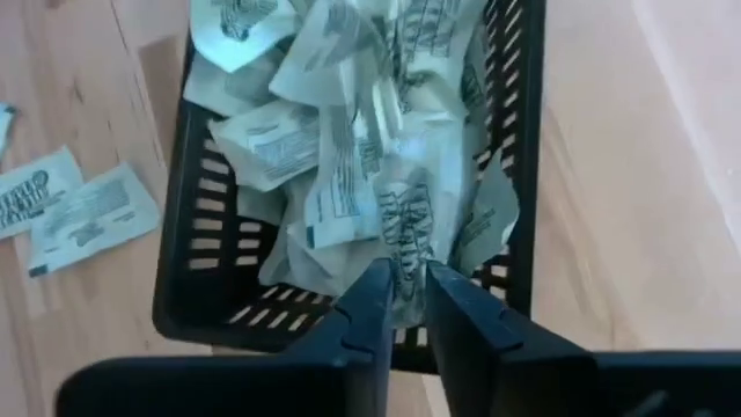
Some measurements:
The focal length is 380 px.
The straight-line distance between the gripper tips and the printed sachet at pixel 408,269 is 0.002 m.
